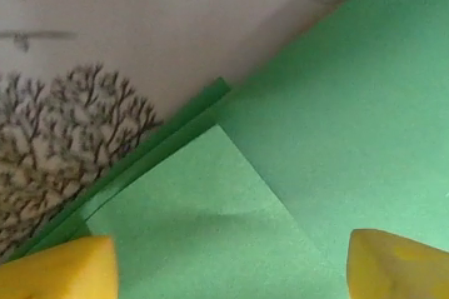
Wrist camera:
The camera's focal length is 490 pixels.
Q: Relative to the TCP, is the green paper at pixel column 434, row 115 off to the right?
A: Yes
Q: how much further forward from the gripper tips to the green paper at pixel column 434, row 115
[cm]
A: About 2.8 centimetres
